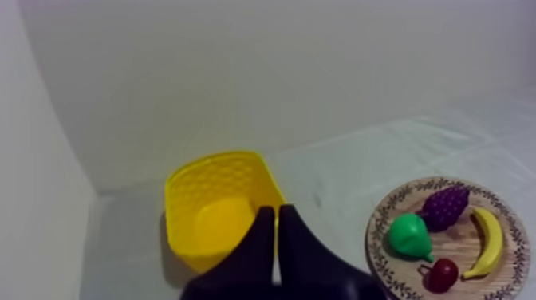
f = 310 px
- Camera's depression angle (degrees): 35
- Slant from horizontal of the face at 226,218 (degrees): 1
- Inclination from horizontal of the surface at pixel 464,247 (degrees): 1
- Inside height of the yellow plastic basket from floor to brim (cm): 10.6
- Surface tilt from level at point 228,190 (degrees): 76
